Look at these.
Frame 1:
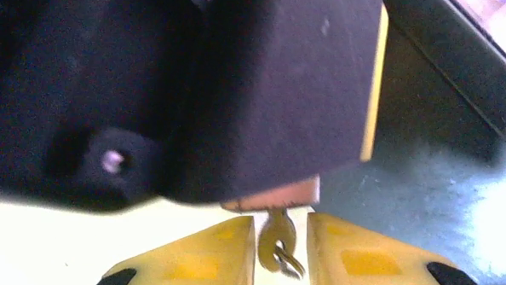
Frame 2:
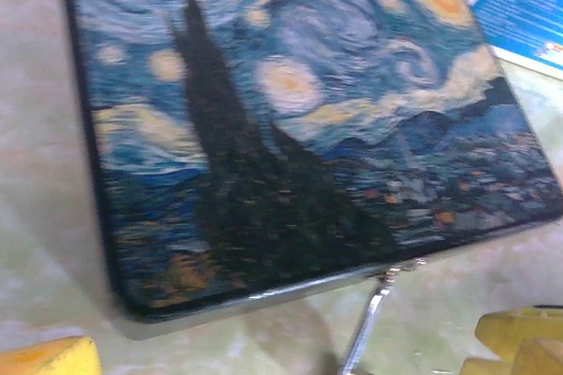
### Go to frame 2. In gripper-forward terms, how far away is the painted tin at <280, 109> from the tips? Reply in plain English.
Roughly 11.1 cm.

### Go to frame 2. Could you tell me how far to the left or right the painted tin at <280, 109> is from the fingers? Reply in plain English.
1.2 cm to the left, approximately.

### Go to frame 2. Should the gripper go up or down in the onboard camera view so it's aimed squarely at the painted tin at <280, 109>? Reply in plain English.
It's up.

